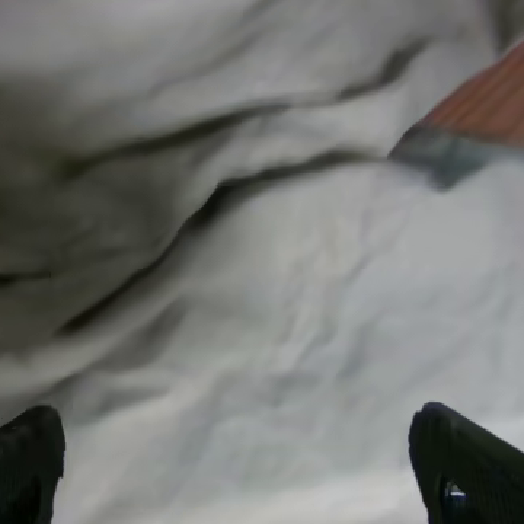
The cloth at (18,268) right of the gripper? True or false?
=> False
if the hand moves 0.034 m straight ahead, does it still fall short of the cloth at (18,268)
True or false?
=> True
